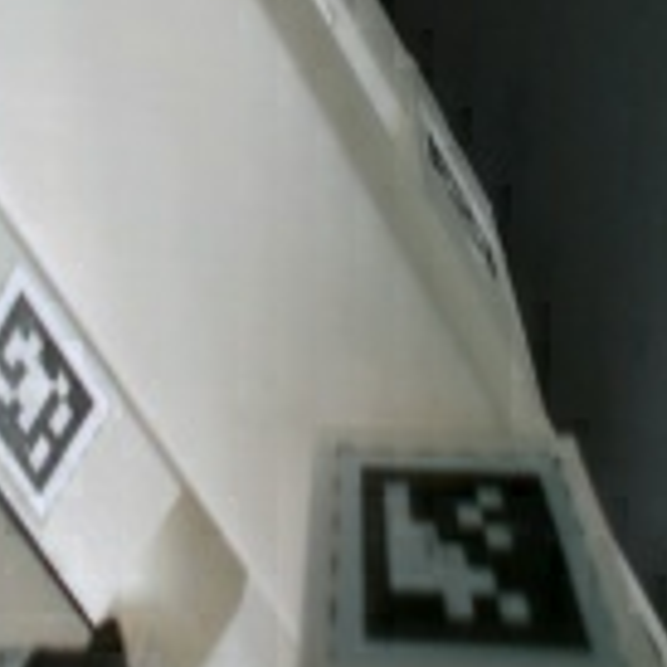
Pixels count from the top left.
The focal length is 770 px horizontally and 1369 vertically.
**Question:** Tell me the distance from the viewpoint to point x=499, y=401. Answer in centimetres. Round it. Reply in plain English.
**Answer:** Point x=499, y=401 sits 9 centimetres from the camera.

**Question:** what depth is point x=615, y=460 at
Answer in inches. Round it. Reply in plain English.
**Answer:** The distance from the camera to point x=615, y=460 is 8 inches.

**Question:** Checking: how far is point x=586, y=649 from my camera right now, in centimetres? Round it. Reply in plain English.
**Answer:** Looking through the camera, point x=586, y=649 is about 6 centimetres away.

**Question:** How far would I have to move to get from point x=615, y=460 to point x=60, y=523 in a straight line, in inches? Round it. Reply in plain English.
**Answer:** Going straight from point x=615, y=460 to point x=60, y=523 covers 5 inches.

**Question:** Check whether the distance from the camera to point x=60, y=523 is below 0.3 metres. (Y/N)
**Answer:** Y.

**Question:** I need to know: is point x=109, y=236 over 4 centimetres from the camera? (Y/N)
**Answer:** Y.

